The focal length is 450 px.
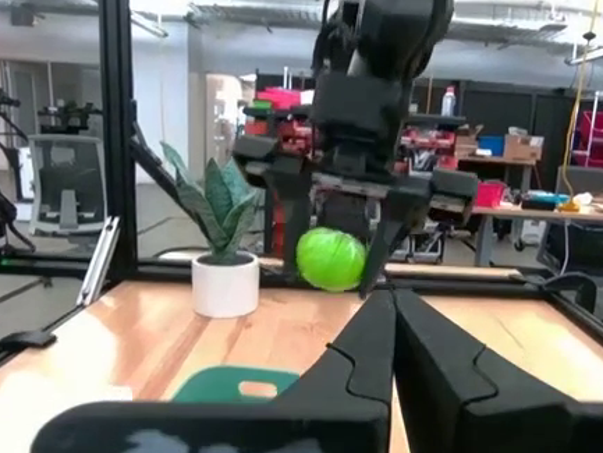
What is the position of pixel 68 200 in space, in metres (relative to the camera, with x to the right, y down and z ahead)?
(-1.559, -0.178, 3.201)

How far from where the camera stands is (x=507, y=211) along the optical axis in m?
2.274

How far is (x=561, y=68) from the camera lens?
436.8 centimetres

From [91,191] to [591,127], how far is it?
3.800 meters

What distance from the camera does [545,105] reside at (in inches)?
148.89

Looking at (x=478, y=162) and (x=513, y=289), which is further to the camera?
(x=478, y=162)

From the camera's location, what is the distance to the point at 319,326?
0.626 metres

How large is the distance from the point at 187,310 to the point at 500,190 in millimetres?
2103

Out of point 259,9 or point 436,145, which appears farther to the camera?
point 259,9

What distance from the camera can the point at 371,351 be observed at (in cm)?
7.0

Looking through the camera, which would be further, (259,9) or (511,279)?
(259,9)

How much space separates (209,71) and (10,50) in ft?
6.285

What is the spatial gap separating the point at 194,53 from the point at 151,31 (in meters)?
0.462

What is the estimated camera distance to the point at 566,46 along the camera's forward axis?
4.350m

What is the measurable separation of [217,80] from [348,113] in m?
4.800

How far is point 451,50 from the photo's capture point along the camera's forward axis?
4447mm

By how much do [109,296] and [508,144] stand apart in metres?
3.450

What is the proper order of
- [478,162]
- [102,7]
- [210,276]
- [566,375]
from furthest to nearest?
[478,162] → [102,7] → [210,276] → [566,375]

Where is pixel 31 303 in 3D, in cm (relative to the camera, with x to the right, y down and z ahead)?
(-162.2, 46.4, 287.5)

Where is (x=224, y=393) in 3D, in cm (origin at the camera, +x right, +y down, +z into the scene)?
(-7.0, 15.5, 42.5)

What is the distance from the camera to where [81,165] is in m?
3.253

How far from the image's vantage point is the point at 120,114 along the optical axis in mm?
737

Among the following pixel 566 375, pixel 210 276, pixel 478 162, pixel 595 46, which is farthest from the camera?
pixel 595 46
